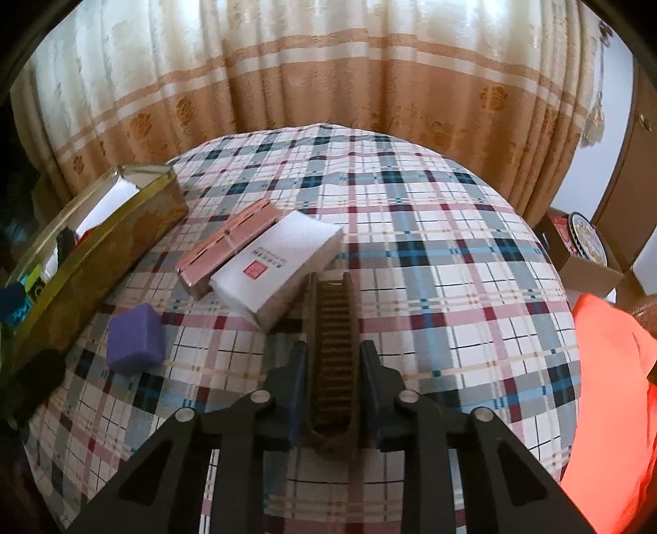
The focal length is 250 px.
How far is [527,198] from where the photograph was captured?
1.718 ft

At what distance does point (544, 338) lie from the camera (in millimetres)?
111

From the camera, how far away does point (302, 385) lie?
0.09 meters

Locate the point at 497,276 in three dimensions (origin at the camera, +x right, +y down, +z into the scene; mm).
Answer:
(113, -5, 145)

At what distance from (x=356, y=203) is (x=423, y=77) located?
47.8 centimetres

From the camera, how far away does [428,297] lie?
0.14 meters

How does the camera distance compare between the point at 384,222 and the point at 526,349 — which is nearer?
the point at 526,349

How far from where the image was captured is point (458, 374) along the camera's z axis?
0.11 metres

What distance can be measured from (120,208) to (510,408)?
0.973 feet

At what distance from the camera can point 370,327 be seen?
0.447ft

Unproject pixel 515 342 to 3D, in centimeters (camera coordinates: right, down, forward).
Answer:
(10.6, 3.4, 11.4)

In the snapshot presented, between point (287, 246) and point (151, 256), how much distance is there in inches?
5.74

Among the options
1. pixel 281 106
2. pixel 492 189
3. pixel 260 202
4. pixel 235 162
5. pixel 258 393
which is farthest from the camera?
pixel 281 106

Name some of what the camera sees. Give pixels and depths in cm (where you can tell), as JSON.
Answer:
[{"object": "cardboard box", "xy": [583, 254]}, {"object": "orange cloth", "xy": [612, 390]}, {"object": "curtain", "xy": [328, 73], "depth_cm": 38.3}, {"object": "white box", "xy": [279, 269], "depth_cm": 13.3}, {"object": "brown brush", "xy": [332, 348], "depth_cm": 11.5}, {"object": "pink box", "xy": [228, 245], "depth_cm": 13.3}]

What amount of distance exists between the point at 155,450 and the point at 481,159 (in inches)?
31.45

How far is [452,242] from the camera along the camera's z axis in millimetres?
170

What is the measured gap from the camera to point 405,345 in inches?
4.99

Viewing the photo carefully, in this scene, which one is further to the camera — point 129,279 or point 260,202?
point 129,279
